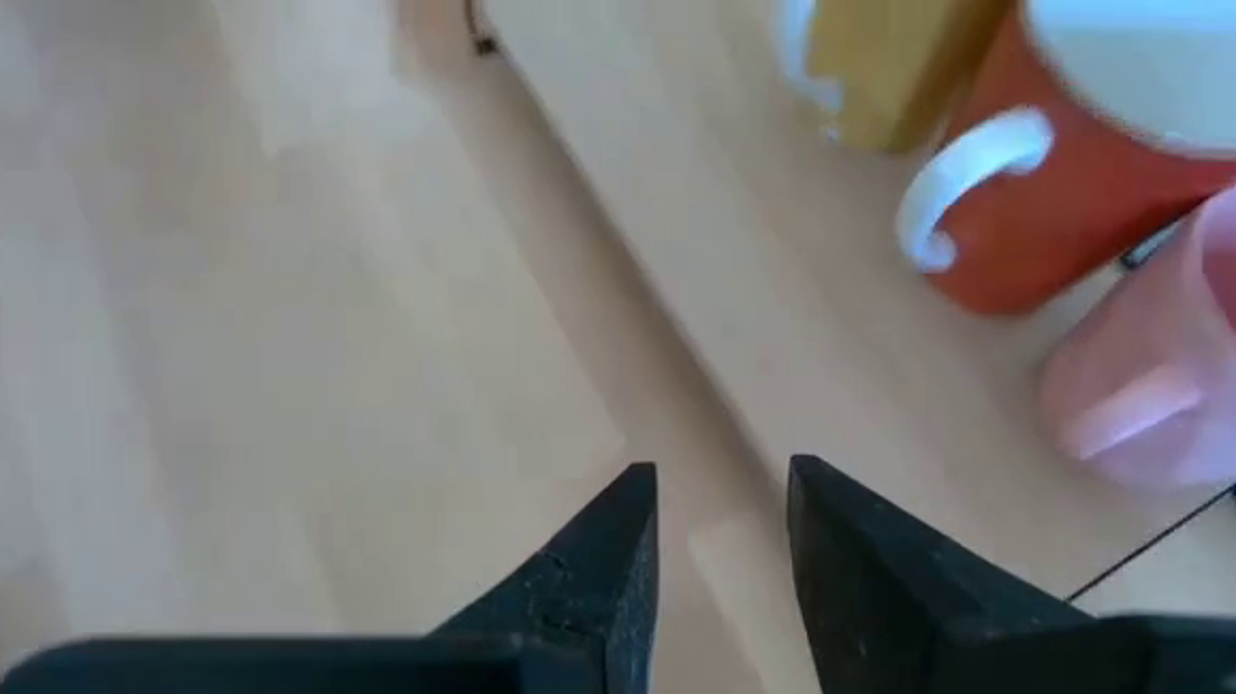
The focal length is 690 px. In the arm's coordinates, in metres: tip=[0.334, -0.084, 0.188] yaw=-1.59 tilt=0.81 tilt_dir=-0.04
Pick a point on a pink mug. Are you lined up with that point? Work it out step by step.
Pink mug: pixel (1192, 372)
Where the gripper would land if lowered straight down: (667, 637)
Error right in the image ≈ 0.153 m
Error up in the image ≈ 0.062 m
Image right, in the arm's axes = (cos(yaw), sin(yaw)) = (cos(-1.59), sin(-1.59)) = (-0.019, -1.000)
Image up, in the arm's axes = (-sin(yaw), cos(yaw)) = (1.000, -0.019)
Move = error right * image right + error up * image up = 0.153 * (-0.019, -1.000) + 0.062 * (1.000, -0.019) = (0.059, -0.154) m
Target = tip + move = (0.334, -0.084) + (0.059, -0.154) = (0.393, -0.238) m
Distance to move = sqrt(0.059^2 + (-0.154)^2) = 0.165 m
Lined up (within 0.02 m)? 0.165 >= 0.02, so no
